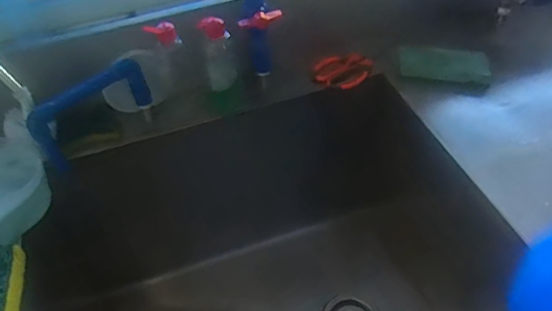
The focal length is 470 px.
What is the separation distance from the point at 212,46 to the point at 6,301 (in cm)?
42.5

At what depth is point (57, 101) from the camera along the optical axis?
0.648 metres

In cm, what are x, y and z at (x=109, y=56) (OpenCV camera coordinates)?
(-24.9, -14.9, 71.0)

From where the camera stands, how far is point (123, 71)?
2.337 ft

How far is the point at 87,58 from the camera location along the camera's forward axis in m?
0.712

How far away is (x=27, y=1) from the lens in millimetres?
753

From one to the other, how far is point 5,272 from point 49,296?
0.269 m

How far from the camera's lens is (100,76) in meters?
0.693

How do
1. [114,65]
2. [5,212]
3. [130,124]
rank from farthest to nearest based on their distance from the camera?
1. [130,124]
2. [114,65]
3. [5,212]

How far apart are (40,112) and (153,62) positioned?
0.582 ft

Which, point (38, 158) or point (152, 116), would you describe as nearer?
point (38, 158)

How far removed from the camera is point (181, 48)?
71.2 cm

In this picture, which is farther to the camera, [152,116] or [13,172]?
[152,116]

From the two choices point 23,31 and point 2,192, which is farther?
point 23,31

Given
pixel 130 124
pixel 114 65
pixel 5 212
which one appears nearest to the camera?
pixel 5 212

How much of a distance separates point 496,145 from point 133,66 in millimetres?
703

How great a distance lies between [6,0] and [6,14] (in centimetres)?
3.0

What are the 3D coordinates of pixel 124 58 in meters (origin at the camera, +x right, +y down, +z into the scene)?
(-0.226, -0.144, 0.707)

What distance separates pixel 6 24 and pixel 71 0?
0.379 feet

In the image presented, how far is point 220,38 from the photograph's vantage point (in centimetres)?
70.3

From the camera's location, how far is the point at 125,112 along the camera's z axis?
76.3 centimetres

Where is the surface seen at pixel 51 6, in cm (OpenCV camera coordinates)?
(-36.3, -24.1, 76.5)

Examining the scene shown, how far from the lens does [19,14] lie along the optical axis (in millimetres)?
730
